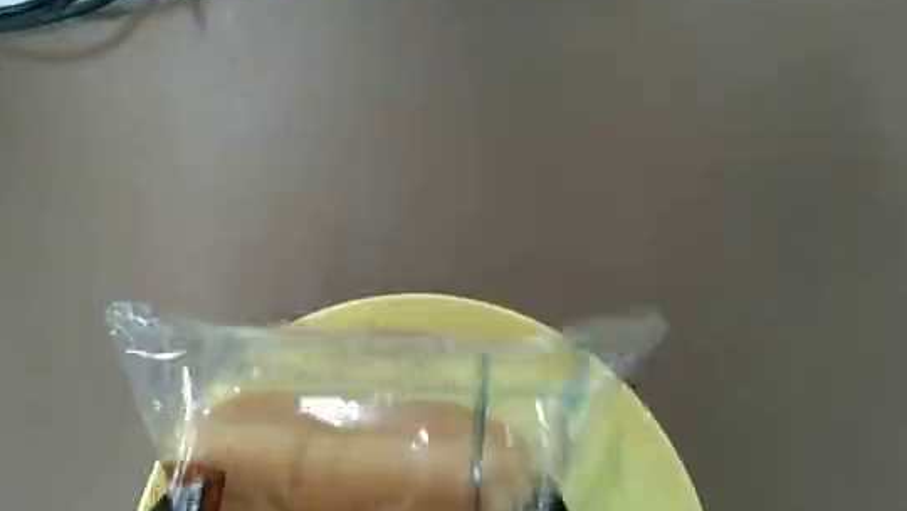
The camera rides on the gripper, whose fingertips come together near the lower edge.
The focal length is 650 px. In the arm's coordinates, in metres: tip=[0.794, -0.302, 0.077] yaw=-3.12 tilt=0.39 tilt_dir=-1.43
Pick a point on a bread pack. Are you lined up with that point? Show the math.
Bread pack: pixel (351, 508)
Spot straight below the gripper: (369, 493)
Offset right in the image ~ -0.001 m
Offset up in the image ~ -0.001 m
Image right, in the arm's axes = (cos(yaw), sin(yaw)) = (cos(-3.12), sin(-3.12)) = (-1.000, -0.022)
Image up, in the arm's axes = (-sin(yaw), cos(yaw)) = (0.022, -1.000)
Move = offset right * image right + offset up * image up = -0.001 * (-1.000, -0.022) + (-0.001) * (0.022, -1.000) = (0.001, 0.001) m
Target = tip + move = (0.794, -0.302) + (0.001, 0.001) = (0.795, -0.301) m
Distance to move = sqrt(0.001**2 + 0.001**2) = 0.001 m
Lined up (within 0.02 m)? 0.001 < 0.02, so yes
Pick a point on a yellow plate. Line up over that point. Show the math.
Yellow plate: pixel (635, 458)
Spot straight below the gripper: (369, 493)
Offset right in the image ~ 0.080 m
Offset up in the image ~ 0.008 m
Image right, in the arm's axes = (cos(yaw), sin(yaw)) = (cos(-3.12), sin(-3.12)) = (-1.000, -0.022)
Image up, in the arm's axes = (-sin(yaw), cos(yaw)) = (0.022, -1.000)
Move = offset right * image right + offset up * image up = 0.080 * (-1.000, -0.022) + 0.008 * (0.022, -1.000) = (-0.080, -0.010) m
Target = tip + move = (0.794, -0.302) + (-0.080, -0.010) = (0.714, -0.312) m
Distance to move = sqrt((-0.080)**2 + (-0.010)**2) = 0.081 m
Already lined up (within 0.02 m)? 0.081 >= 0.02, so no
